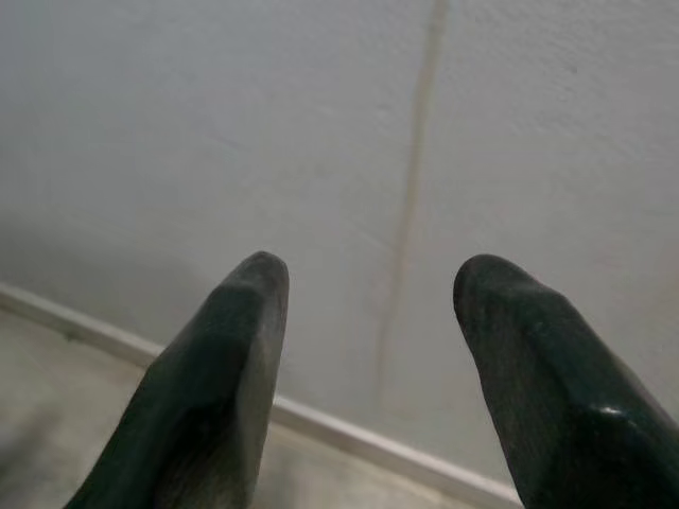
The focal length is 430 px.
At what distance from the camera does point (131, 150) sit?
0.406 meters

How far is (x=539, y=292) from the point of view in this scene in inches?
2.94

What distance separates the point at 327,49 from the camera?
0.917 ft

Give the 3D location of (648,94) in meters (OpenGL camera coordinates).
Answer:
(0.168, 0.085, -0.233)

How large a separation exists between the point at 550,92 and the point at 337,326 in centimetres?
32.2

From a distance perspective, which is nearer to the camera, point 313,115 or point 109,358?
point 313,115

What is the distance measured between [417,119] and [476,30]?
65 millimetres

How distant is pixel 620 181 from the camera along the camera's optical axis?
0.269 m

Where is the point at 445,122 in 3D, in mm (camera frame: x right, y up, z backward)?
(69, 84, -285)

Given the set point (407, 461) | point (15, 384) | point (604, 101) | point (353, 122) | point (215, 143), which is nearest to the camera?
point (604, 101)

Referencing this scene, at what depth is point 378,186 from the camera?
338mm

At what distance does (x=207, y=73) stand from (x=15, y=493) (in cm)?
90.8

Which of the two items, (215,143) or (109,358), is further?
(109,358)

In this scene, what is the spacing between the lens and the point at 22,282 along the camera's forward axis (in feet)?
2.634

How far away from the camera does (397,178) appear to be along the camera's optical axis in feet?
1.070

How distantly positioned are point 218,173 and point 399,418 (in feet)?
1.364

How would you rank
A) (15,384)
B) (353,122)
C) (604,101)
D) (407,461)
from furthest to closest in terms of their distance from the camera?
(15,384) → (407,461) → (353,122) → (604,101)

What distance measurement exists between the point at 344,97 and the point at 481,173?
4.33 inches

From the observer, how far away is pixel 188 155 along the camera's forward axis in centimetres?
38.6

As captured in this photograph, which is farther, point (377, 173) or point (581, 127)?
point (377, 173)

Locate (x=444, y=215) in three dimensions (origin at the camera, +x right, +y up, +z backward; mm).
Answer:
(79, 26, -333)

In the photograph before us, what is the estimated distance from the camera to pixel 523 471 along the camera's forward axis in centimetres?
7.0

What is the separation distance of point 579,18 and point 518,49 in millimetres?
32
